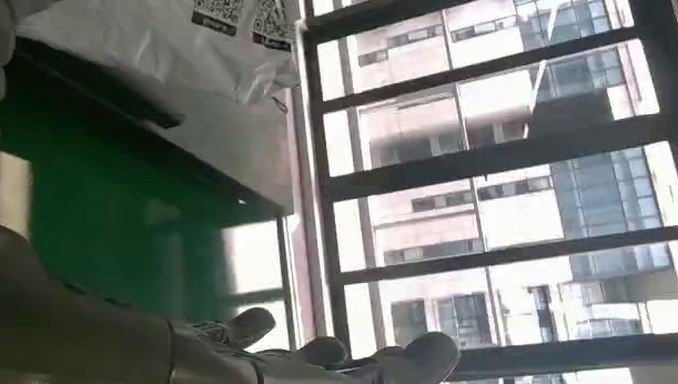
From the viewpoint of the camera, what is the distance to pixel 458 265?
9.584ft

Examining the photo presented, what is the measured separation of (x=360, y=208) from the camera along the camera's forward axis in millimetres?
3186

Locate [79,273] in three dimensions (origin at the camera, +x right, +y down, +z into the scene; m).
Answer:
(-0.237, 0.075, 0.427)

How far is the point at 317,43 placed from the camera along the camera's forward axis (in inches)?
141.02

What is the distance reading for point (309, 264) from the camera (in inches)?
113.85

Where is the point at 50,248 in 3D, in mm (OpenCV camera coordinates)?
(-249, 48, 403)

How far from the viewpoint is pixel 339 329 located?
2.949 m

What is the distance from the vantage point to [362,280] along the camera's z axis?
9.988 feet

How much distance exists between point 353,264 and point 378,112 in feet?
3.452

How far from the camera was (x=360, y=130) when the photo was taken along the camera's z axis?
3.344 m

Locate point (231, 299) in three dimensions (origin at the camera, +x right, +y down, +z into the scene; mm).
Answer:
(-151, 151, 662)

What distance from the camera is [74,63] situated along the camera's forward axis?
1.282 ft

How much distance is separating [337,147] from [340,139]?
56 millimetres

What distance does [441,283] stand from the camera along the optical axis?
2966mm
